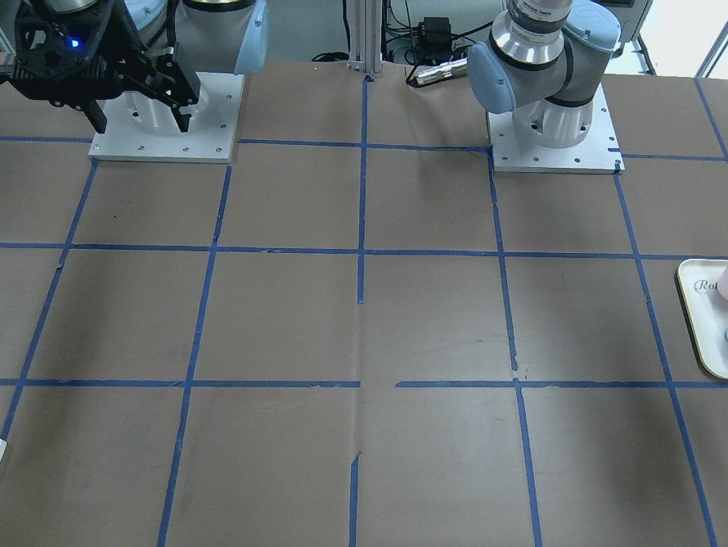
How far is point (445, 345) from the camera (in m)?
0.892
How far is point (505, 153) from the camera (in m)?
1.083
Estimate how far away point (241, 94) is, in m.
1.138
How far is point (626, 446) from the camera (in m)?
0.827
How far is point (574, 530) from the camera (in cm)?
76.7
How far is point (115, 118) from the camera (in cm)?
108.4
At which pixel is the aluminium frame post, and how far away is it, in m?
(365, 15), 1.085 m
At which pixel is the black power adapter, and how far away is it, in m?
(437, 30), 2.273 m
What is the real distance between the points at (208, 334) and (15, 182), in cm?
48.1
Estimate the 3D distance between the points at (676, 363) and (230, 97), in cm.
94.4
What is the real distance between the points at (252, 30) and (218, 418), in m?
0.607
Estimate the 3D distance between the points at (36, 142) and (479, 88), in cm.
81.8
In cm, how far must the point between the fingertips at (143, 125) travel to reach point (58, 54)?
17.3
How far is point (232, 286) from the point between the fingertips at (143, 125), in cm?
34.0
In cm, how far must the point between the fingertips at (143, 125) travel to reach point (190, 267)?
34.2
